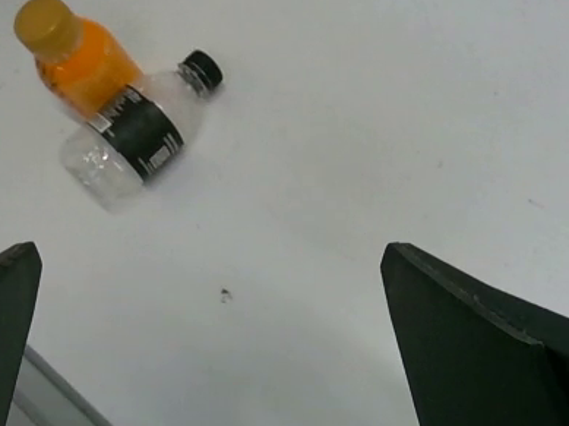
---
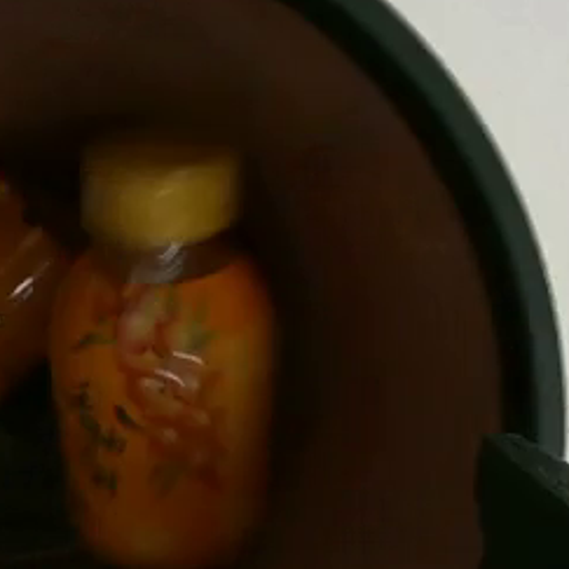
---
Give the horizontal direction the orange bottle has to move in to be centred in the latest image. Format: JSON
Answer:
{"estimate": "right"}
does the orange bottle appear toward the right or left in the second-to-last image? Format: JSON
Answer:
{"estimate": "left"}
